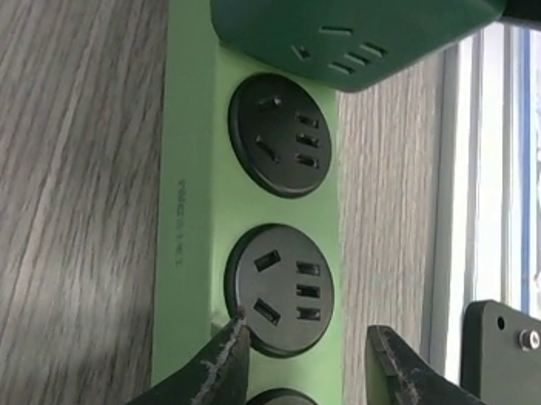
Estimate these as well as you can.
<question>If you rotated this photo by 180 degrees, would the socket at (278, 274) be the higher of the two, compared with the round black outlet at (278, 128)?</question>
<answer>yes</answer>
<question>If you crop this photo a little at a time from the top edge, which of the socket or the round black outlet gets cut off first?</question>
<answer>the round black outlet</answer>
